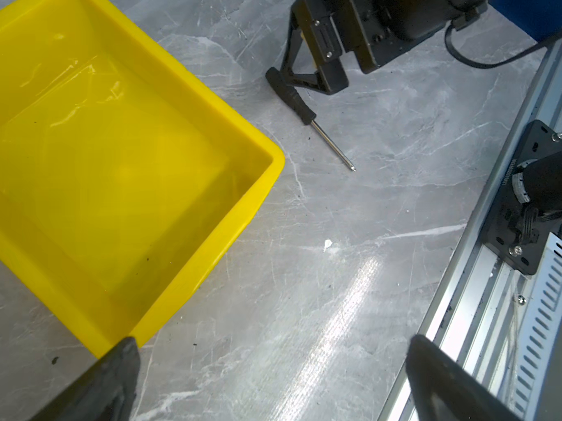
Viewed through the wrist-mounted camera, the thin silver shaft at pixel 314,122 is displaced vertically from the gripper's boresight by 1.5 cm up.
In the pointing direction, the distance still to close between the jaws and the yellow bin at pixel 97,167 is 18.5 cm.
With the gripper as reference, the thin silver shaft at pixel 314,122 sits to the right.
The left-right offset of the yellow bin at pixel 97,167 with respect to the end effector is 16.7 cm left.
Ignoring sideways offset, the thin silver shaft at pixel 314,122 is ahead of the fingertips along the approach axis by 25.4 cm.
